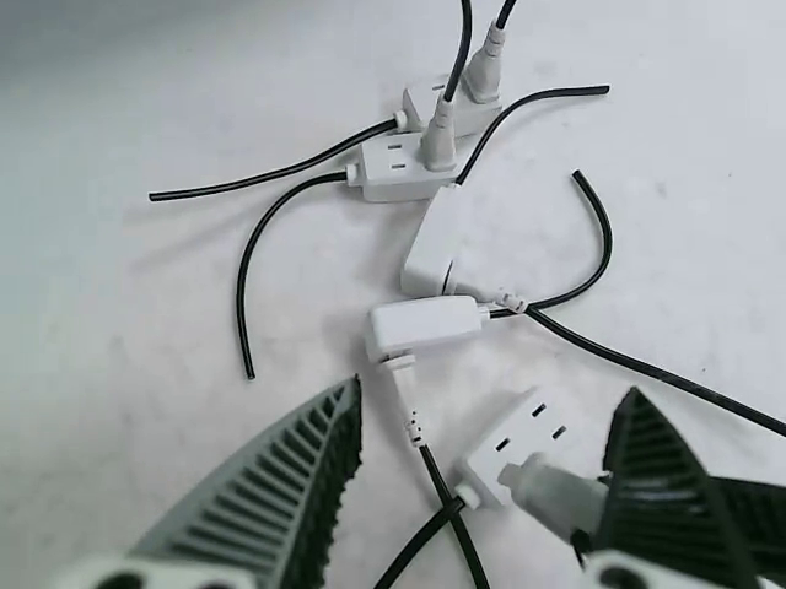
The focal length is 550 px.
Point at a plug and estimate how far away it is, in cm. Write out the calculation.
Pixel: (533, 428)
Endpoints: (465, 501), (556, 406)
Size in pixels = √((556 − 465)² + (501 − 406)²) = 132 px
Real size ≈ 5.4 cm
Depth = focal length × real size / size in pixels = 550 × 5.4 / 132 = 22.5 cm
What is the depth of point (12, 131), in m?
0.298
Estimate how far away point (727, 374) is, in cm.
26.1
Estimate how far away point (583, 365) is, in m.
0.261
